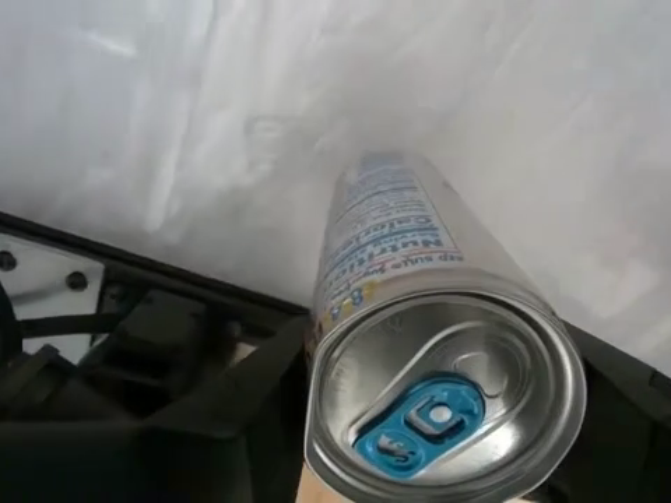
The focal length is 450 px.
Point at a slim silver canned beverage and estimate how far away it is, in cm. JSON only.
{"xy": [448, 386], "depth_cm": 7.4}
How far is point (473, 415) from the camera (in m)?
0.08
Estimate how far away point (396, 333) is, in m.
0.07
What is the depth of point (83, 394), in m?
0.12
